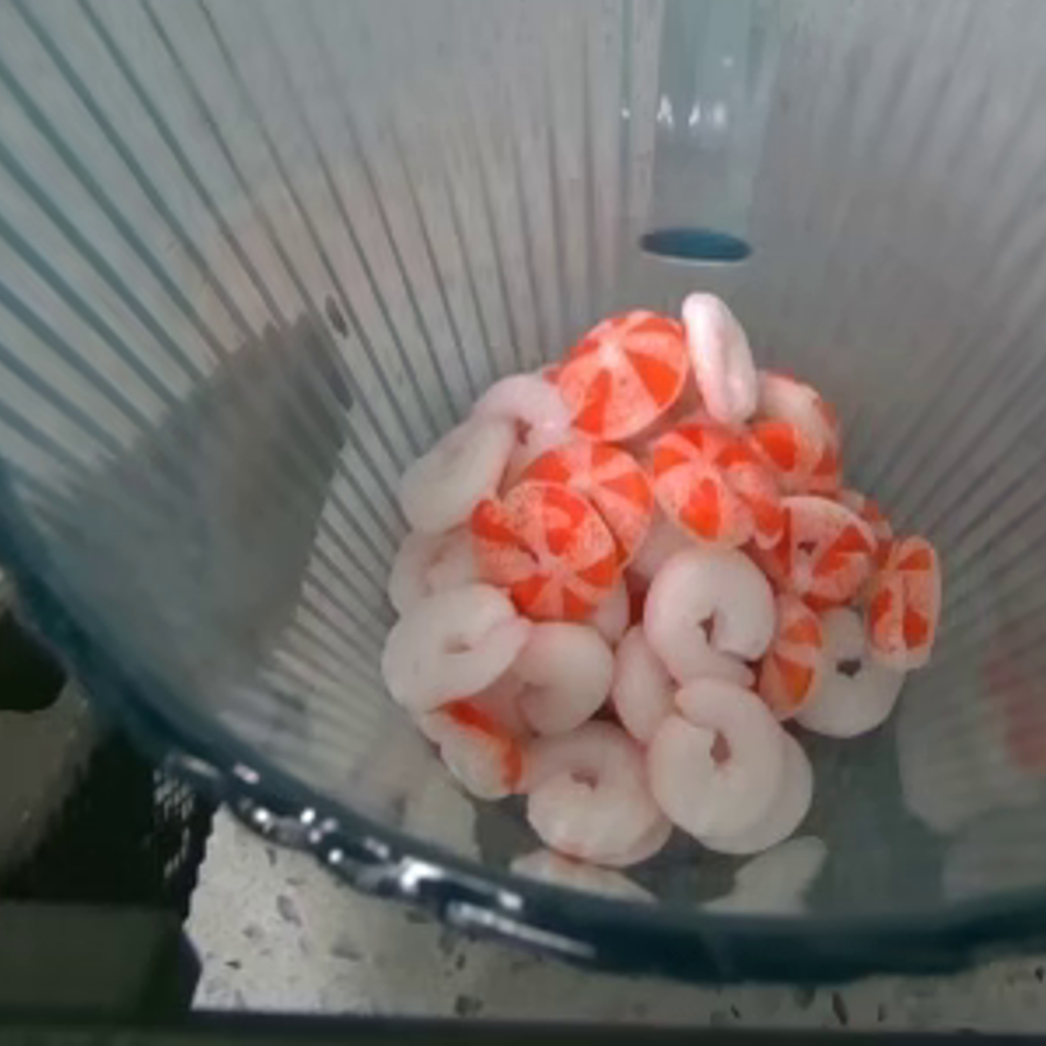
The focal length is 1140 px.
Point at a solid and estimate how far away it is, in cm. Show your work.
Pixel: (655, 610)
Endpoints: (645, 634), (768, 585)
Apparent size = sqrt((768 - 645)^2 + (634 - 585)^2) = 132 px
True size ≈ 1.4 cm
Depth = focal length * true size / apparent size = 1140 * 1.4 / 132 = 12.1 cm
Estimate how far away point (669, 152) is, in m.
0.147
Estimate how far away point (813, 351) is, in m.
0.157
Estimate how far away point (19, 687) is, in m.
0.080
